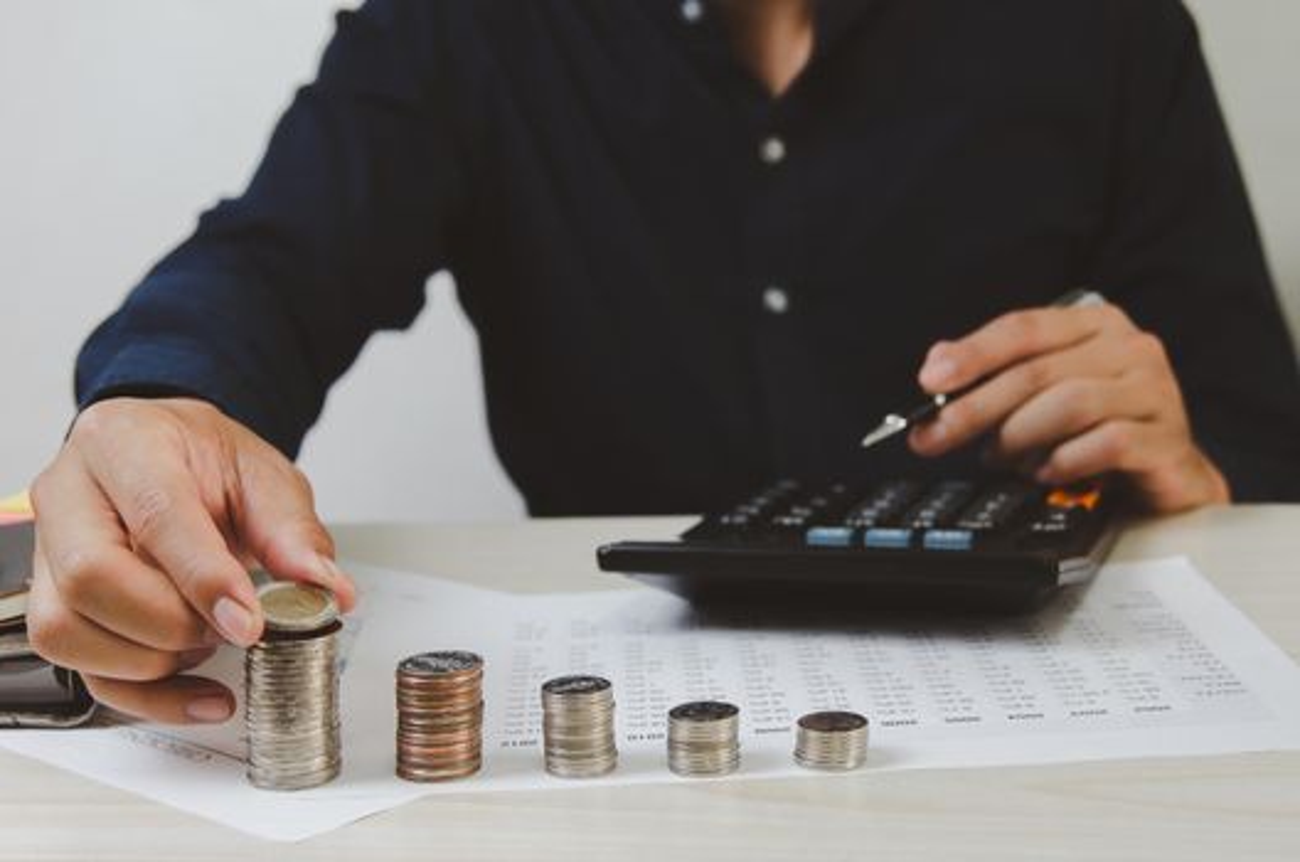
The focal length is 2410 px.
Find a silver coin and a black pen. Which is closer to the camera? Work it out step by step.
Silver coin: at (296, 607), depth ≈ 65.5 cm
Black pen: at (946, 397), depth ≈ 91.3 cm
Comparison: 65.5 < 91.3
Closer: silver coin
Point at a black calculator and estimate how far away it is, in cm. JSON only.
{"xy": [887, 545], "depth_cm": 78.1}
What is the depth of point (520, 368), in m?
1.203
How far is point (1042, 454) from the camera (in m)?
0.933
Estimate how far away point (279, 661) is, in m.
0.641
